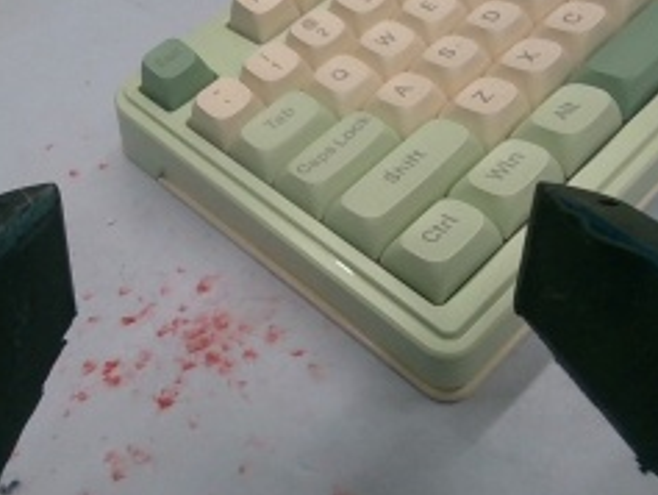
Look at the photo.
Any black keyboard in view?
No.
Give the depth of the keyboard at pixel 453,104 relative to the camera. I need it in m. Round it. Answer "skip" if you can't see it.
0.16 meters.
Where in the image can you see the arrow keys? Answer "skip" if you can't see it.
skip
